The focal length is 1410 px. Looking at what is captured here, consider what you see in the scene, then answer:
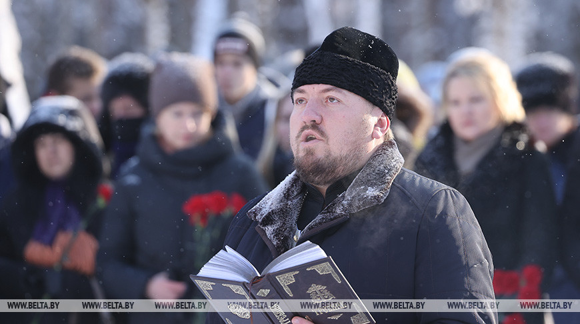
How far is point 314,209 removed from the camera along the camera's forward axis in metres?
4.55

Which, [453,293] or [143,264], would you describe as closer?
[453,293]

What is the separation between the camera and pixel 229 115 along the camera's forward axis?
368 inches

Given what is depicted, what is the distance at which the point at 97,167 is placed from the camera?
31.3ft

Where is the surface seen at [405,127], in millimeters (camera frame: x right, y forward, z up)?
(843, 10312, 252)

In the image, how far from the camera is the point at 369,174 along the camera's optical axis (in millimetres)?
4238

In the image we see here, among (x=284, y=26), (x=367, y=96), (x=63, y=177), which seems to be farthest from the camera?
(x=284, y=26)

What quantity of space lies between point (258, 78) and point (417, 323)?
811cm

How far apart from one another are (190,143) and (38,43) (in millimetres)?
32259

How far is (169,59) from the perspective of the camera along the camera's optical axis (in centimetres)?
945

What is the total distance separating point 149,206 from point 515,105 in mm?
2166

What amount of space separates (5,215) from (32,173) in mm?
483

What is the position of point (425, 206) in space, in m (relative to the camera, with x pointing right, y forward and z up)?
(0.39, 4.07, -0.13)

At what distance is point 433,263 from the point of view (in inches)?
155

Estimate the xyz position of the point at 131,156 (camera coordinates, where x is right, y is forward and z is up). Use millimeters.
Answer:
(-1176, 10445, 42)

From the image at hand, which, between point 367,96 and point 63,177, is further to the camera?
point 63,177

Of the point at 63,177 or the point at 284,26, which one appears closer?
the point at 63,177

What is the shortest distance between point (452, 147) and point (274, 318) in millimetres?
4186

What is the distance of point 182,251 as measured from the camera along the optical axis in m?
7.94

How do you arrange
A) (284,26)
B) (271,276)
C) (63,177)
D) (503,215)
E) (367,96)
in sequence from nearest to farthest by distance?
(271,276), (367,96), (503,215), (63,177), (284,26)

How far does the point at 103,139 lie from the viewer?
11125 mm

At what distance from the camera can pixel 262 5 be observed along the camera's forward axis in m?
36.6

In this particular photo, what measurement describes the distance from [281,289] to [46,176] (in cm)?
582
